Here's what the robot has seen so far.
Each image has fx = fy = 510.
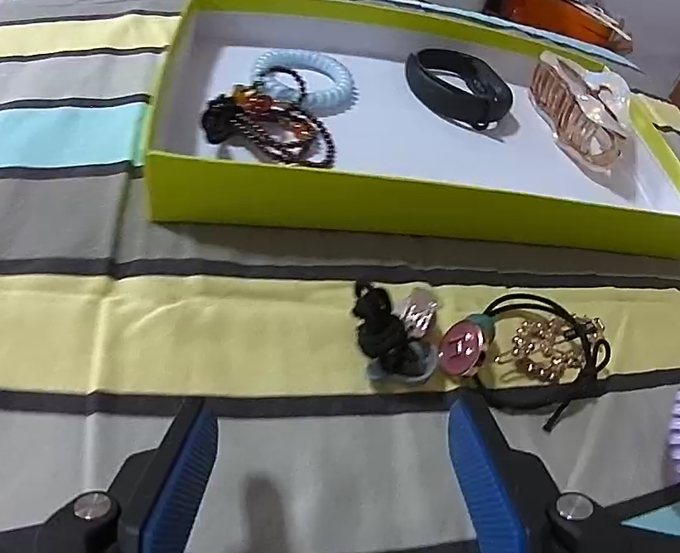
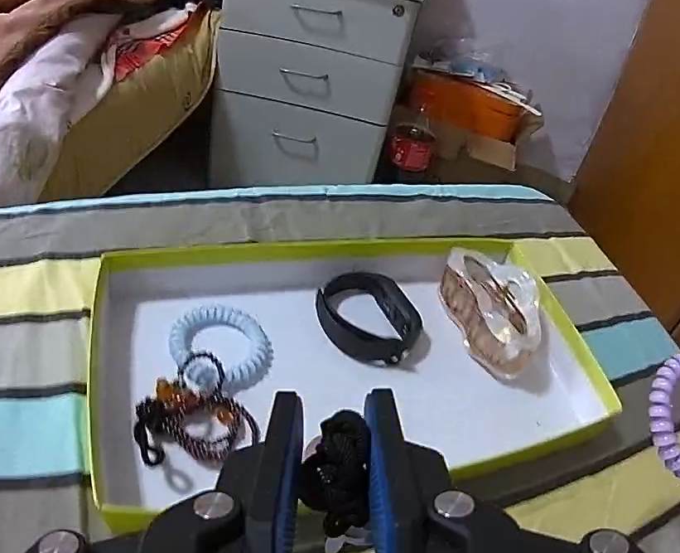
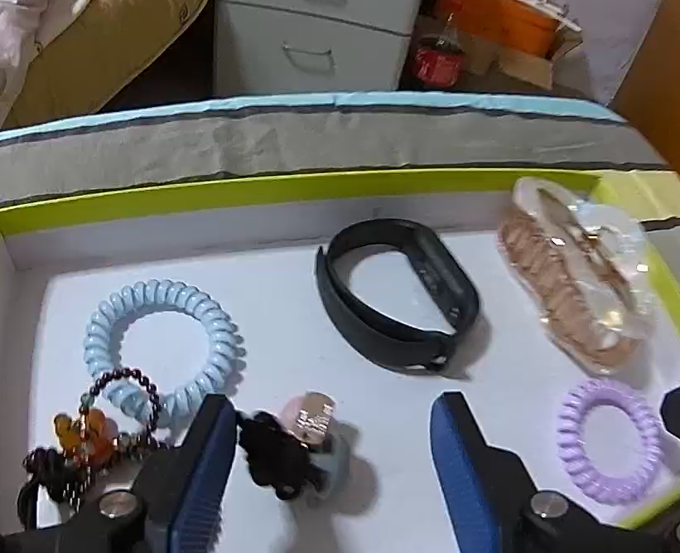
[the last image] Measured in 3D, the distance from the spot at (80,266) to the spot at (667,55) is 50.6 inches.
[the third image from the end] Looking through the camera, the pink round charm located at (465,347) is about 6.6 inches away.
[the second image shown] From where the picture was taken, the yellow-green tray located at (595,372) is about 11.0 inches away.
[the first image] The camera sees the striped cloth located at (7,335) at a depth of 5.7 inches.
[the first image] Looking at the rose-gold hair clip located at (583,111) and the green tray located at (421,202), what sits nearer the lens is the green tray.
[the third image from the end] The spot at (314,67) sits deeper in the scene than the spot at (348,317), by 3.3 inches.
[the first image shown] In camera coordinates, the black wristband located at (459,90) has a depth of 9.9 inches.
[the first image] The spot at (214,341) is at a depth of 6.4 inches.
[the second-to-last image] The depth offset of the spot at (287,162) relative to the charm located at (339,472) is 40.1 inches.
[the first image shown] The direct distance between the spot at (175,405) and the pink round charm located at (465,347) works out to 3.8 inches.
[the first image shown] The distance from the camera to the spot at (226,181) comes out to 6.7 inches.
